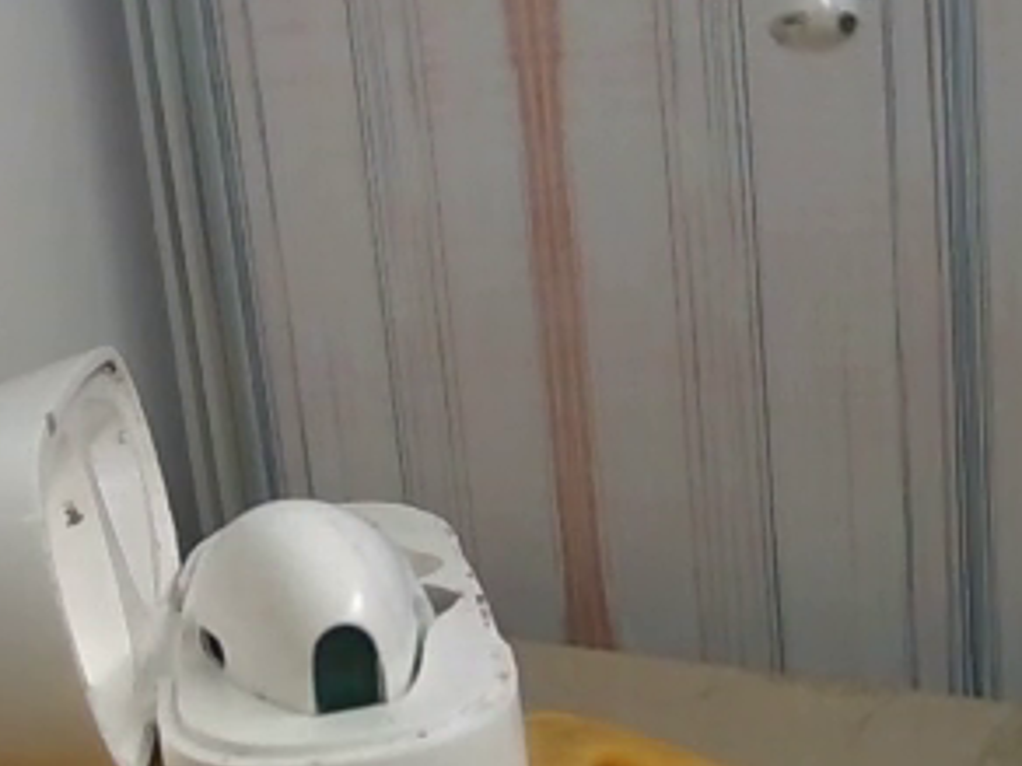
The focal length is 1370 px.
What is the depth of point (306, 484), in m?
0.944
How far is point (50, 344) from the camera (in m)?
0.910
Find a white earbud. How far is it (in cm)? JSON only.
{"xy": [299, 603], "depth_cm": 7.2}
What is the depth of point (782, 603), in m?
0.796
